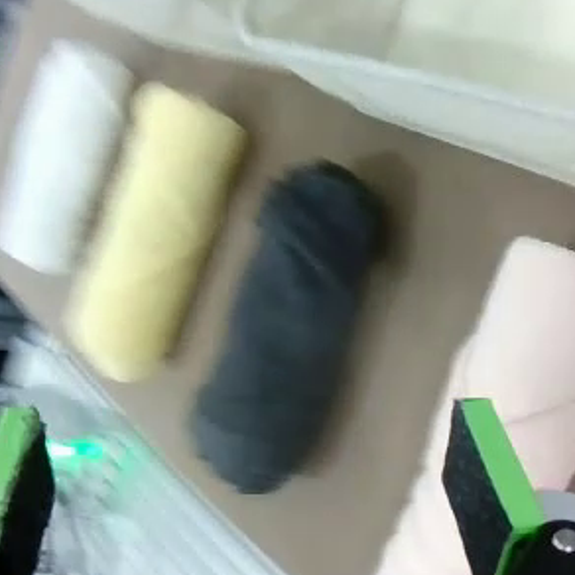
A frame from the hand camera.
Q: Is the white roll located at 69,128 farther from the camera than the grey towel located at 266,398? Answer farther if so, closer if not.
A: Farther
Q: Someone wants to drag the grey towel located at 266,398 to the white roll. Do they drag it right or left in the picture?
A: Left
Q: Which horizontal direction does the yellow towel located at 184,148 take toward the white roll in this image, right or left?
A: Left
Q: The white roll doesn't move. Which direction in the frame, up or down, does the grey towel located at 266,398 have to travel to reach it?
A: Up
Q: To land on the grey towel located at 266,398, should the yellow towel located at 184,148 move up or down on screen?
A: Down
Q: Check this for me: is the grey towel located at 266,398 narrower than 0.03 metres?
A: Nope
